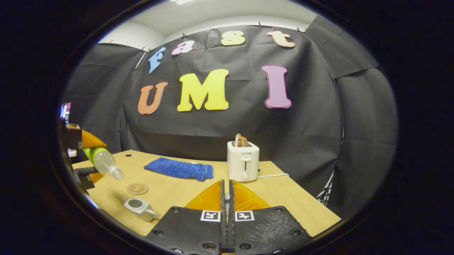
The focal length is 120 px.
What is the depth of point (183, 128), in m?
0.726
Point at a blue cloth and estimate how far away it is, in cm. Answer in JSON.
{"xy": [178, 169], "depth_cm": 54.6}
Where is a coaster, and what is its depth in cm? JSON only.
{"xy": [137, 188], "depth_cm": 31.6}
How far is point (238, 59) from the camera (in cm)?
59.4
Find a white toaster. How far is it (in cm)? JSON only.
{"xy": [242, 155], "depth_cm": 43.7}
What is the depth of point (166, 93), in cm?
73.9
